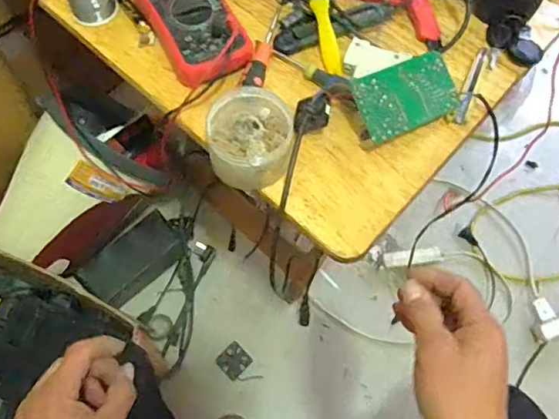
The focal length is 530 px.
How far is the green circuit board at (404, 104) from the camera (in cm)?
57.8
